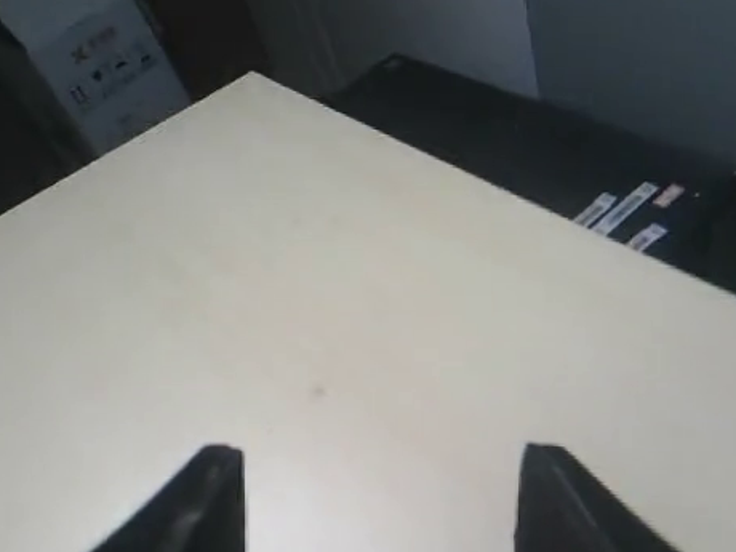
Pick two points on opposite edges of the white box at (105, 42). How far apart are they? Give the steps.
Actual size ≈ 21.1 cm
Edges: (43, 81), (144, 19)
Size in the image = sqrt((144 - 43)^2 + (81 - 19)^2) = 119 px
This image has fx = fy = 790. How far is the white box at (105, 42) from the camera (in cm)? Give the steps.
Depth = focal length * actual size / size in the image = 790 * 21.1 / 119 = 140.1 cm
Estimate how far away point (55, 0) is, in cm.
137.1
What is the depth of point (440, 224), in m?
0.54
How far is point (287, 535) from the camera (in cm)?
39.3
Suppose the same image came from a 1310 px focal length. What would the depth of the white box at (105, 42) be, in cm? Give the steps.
Depth = focal length * actual size / size in the image = 1310 * 21.1 / 119 = 232.3 cm
